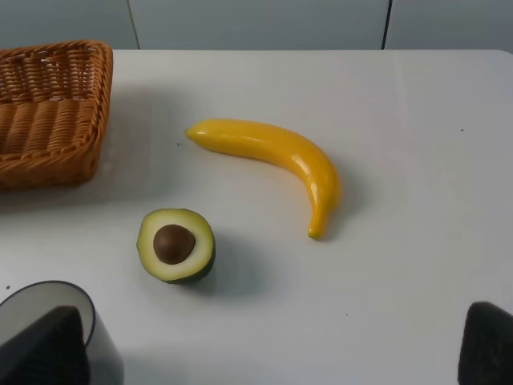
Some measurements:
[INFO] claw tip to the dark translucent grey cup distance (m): 0.240
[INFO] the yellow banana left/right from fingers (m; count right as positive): 0.028
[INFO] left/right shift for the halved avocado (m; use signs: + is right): -0.061
